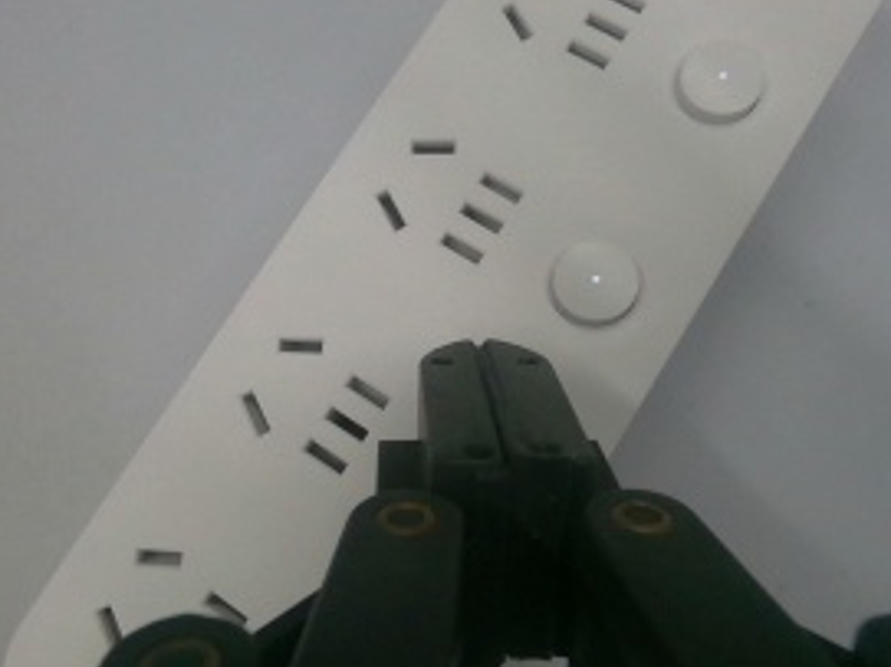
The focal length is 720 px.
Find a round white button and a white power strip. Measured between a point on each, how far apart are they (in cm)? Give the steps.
Round white button: pixel (596, 280), depth: about 11.7 cm
White power strip: pixel (530, 211), depth: about 12.2 cm
Difference in the image plane: about 1.6 cm
Depth difference = 12.2 - 11.7 = 0.5 cm
Distance = sqrt(difference in the image plane^2 + depth difference^2) = sqrt(1.6^2 + 0.5^2) = 1.7 cm
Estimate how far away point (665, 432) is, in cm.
14.3
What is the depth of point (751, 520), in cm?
13.8
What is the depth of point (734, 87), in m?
0.12
